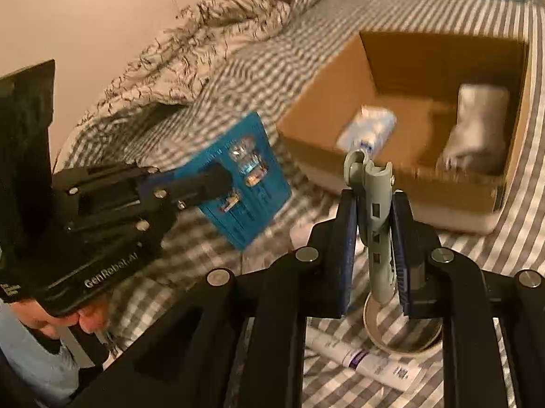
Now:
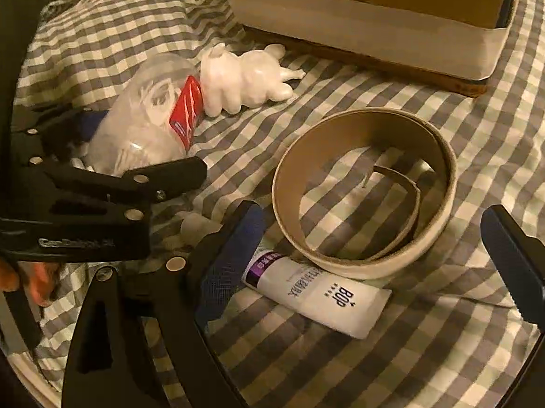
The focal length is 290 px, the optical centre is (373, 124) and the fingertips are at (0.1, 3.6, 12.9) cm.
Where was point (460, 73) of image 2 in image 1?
[474, 229]
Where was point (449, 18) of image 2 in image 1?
[464, 209]
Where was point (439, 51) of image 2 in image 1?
[459, 221]
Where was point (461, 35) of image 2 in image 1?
[472, 215]
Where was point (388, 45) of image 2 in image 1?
[426, 216]
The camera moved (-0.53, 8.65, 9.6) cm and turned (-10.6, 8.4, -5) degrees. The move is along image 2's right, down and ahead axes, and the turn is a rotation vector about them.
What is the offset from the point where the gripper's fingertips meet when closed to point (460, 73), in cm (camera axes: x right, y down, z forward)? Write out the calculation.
In image 1: (474, 229)
Lens distortion: too large to triangulate
Depth by eye ~ 16.9 cm
Right of the camera ~ 5.3 cm
Down from the camera ~ -3.1 cm
Offset = (right, down, depth) - fingertips = (5.3, -3.1, 16.9) - (0.1, 3.6, 12.9) = (5.2, -6.7, 4.0) cm
Would closing now pinch that exact spot? no
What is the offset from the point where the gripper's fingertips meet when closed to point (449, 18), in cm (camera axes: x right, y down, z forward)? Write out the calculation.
In image 1: (464, 209)
Lens distortion: too large to triangulate
Depth by eye ~ 13.9 cm
Right of the camera ~ 3.9 cm
Down from the camera ~ -5.5 cm
Offset = (right, down, depth) - fingertips = (3.9, -5.5, 13.9) - (0.1, 3.6, 12.9) = (3.8, -9.1, 1.0) cm
Would closing now pinch that exact spot? no
